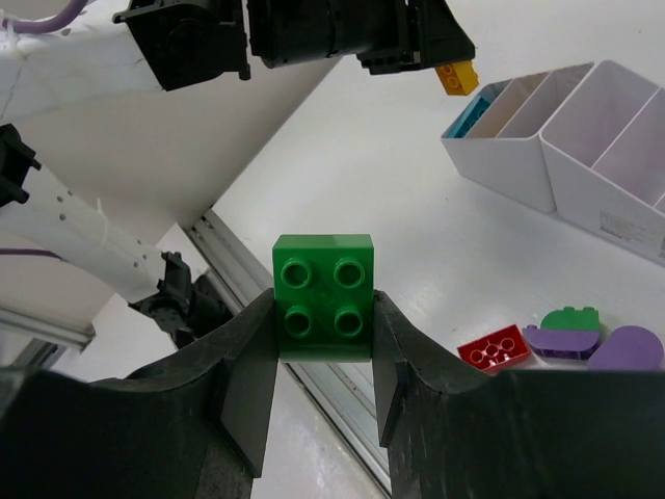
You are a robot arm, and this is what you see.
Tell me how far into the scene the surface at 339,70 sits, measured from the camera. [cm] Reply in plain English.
The surface at 339,70 is at a depth of 82.0 centimeters.
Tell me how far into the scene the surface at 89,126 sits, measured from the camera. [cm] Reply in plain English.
The surface at 89,126 is at a depth of 69.1 centimeters.
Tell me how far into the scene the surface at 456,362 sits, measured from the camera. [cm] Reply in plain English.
The surface at 456,362 is at a depth of 8.2 centimeters.
